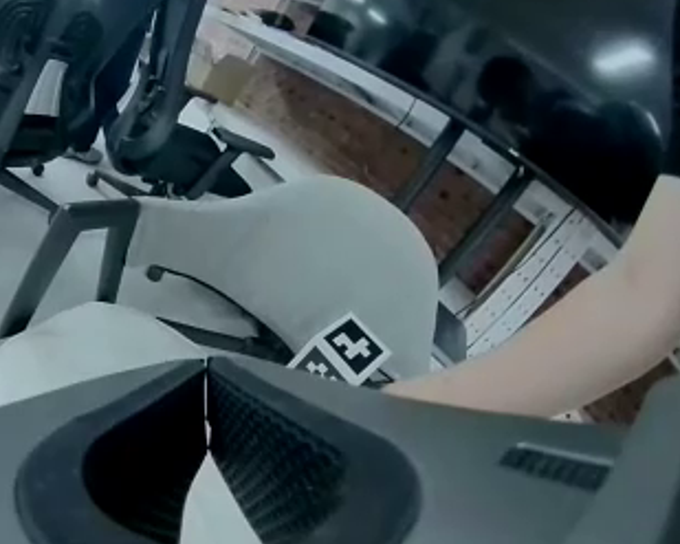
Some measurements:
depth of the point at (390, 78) It's 774 mm away.
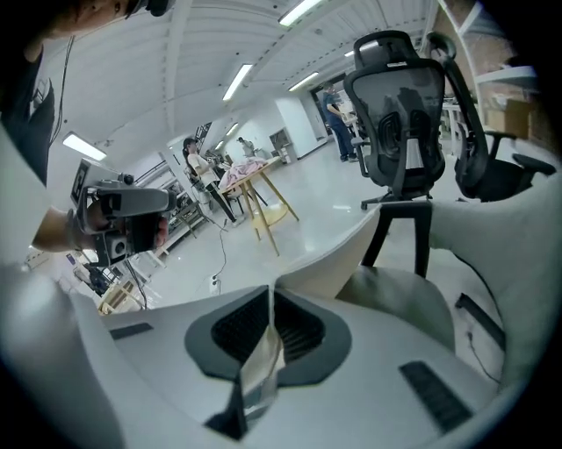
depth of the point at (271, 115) It's 3872 mm away.
